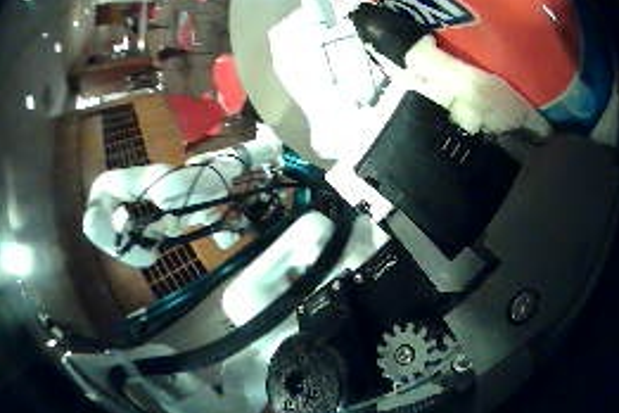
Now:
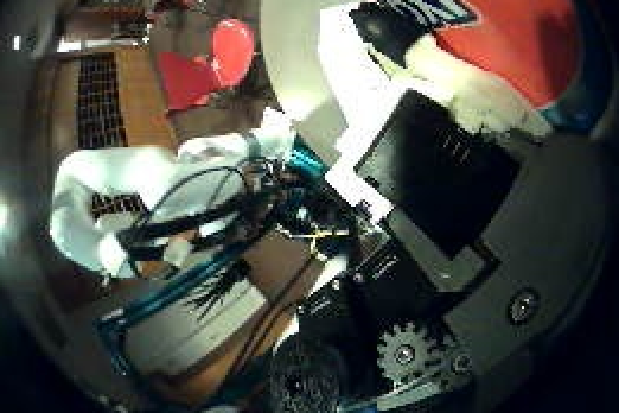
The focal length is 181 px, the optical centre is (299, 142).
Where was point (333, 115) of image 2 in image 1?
[298, 114]
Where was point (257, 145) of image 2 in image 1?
[248, 154]
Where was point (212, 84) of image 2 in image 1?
[220, 115]
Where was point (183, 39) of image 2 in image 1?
[193, 79]
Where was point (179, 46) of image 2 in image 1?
[189, 86]
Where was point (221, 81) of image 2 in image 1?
[227, 111]
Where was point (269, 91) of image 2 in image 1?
hidden
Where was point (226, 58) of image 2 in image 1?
[227, 89]
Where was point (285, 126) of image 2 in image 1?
[273, 136]
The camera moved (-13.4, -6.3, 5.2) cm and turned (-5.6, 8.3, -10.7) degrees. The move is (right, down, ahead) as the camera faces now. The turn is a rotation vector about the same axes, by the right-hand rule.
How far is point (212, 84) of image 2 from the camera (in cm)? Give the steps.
Same point in image 1: (220, 115)
Lens distortion: too large to triangulate
Depth ≈ 112.4 cm
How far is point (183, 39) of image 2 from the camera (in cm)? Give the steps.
Same point in image 1: (193, 79)
Lens distortion: too large to triangulate
Depth ≈ 209.3 cm
